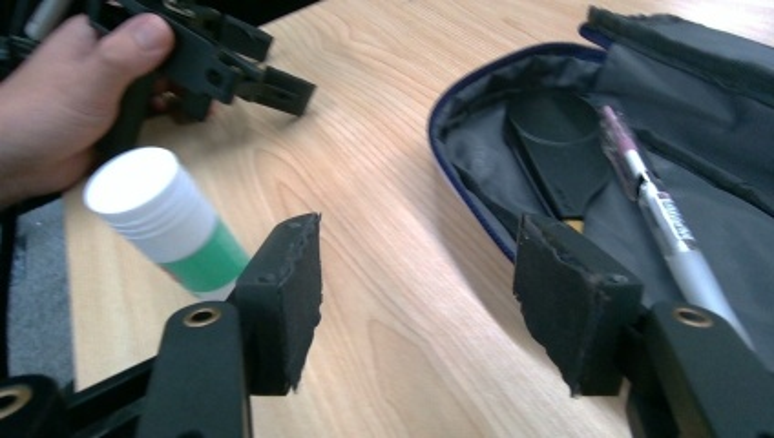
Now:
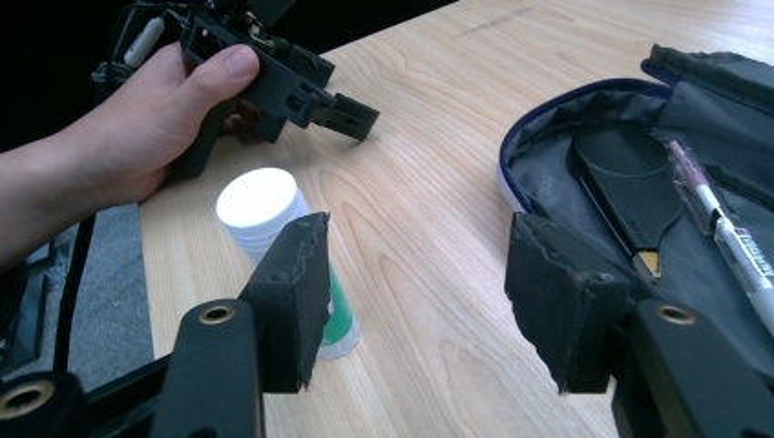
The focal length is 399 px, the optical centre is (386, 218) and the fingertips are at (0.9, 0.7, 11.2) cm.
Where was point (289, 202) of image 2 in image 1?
[168, 183]
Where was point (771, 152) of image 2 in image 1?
[695, 115]
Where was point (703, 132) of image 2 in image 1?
[635, 96]
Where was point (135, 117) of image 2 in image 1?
[39, 97]
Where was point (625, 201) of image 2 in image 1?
[554, 170]
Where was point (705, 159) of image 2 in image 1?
[636, 124]
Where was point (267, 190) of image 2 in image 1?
[145, 173]
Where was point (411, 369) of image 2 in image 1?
[338, 351]
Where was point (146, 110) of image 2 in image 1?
[52, 88]
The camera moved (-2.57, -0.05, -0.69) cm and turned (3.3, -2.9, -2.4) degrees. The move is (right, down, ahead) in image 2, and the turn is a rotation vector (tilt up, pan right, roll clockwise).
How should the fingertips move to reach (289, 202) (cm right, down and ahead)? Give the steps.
Same point in image 1: (168, 183)
Lens distortion: small
With the camera's turn undone = (168, 183) rotated by (-3.3, 2.9, 2.4) degrees = (195, 198)
Parallax in x = 195 - 289 = -94 px
Pixels from centre = 195 - 386 = -191 px
Depth = (focal length * move right - pixels from centre * move ahead) / parallax = (399 * (-2.57) - (-191) * (-0.69)) / (-94) = (-1025.43 - 131.79) / (-94) = -1157.22 / (-94) = 12.3 cm
Right of the camera = (x - centre x) * depth / focal length = (289 - 386) * 12.3 / 399 = -3.0 cm
Down from the camera = (y - centre y) * depth / focal length = (202 - 218) * 12.3 / 399 = -0.5 cm
From the fingertips = (right, down, depth) - fingertips = (-3.0, -0.5, 12.3) - (0.9, 0.7, 11.2) = (-3.9, -1.2, 1.1) cm
Is that point where the fingertips would close? maybe
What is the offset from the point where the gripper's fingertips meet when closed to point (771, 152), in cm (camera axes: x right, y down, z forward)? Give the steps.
Same point in image 1: (695, 115)
Lens distortion: small
With the camera's turn undone = (695, 115) rotated by (-3.3, 2.9, 2.4) degrees = (728, 149)
Parallax in x = 728 - 771 = -43 px
Pixels from centre = 728 - 386 = 342 px
Depth = (focal length * move right - pixels from centre * move ahead) / parallax = (399 * (-2.57) - 342 * (-0.69)) / (-43) = (-1025.43 - (-235.98)) / (-43) = -789.45 / (-43) = 18.4 cm
Right of the camera ~ 17.9 cm
Down from the camera ~ -3.1 cm
From the fingertips = (right, down, depth) - fingertips = (17.9, -3.1, 18.4) - (0.9, 0.7, 11.2) = (17.0, -3.8, 7.2) cm
Is that point where the fingertips would close? no
